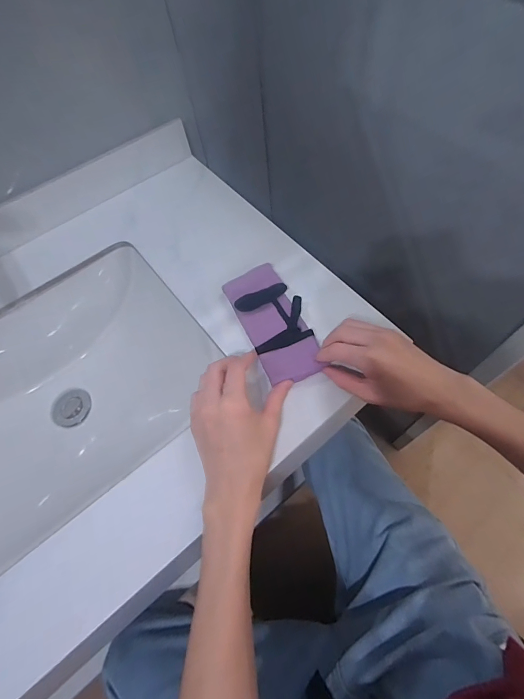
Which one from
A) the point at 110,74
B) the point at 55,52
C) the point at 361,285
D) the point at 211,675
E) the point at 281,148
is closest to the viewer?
the point at 211,675

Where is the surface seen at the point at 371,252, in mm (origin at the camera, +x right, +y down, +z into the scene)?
(208, -183, 639)

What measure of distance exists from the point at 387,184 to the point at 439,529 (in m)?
0.527

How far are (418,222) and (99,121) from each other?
0.488 m

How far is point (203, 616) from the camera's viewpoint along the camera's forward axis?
0.309 meters

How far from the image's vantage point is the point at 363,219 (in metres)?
0.606

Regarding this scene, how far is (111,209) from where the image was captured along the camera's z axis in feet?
1.816

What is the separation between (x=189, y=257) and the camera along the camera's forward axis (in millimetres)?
490

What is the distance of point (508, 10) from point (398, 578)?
25.94 inches

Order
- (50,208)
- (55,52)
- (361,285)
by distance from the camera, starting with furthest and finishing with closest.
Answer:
1. (361,285)
2. (50,208)
3. (55,52)

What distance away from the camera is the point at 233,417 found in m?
0.330

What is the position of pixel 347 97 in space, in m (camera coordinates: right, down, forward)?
(0.122, -0.357, 0.465)

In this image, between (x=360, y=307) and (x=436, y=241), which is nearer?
(x=360, y=307)

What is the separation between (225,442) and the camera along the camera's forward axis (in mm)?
325

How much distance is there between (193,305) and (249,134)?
1.359ft

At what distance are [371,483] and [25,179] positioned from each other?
68.3 centimetres

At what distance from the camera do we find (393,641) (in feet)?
1.447

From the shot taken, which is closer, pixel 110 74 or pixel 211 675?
pixel 211 675

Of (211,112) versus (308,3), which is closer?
(308,3)

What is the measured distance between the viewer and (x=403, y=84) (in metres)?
0.401

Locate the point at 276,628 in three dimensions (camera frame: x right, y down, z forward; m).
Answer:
(0.024, 0.427, 0.575)

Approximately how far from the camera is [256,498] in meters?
0.334

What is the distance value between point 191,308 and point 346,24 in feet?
1.300
